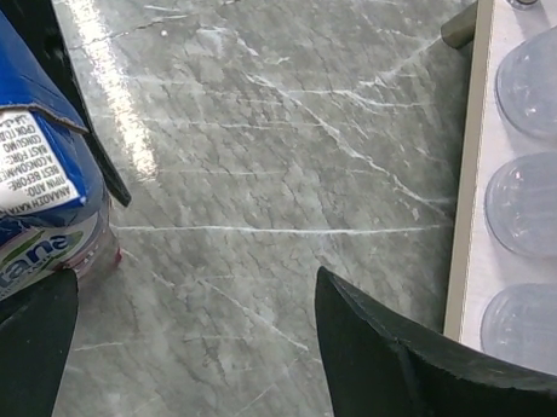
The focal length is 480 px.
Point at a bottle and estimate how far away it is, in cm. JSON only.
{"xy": [544, 74], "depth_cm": 28.4}
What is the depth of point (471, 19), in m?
0.358
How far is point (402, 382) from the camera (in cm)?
7.8
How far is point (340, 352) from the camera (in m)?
0.116
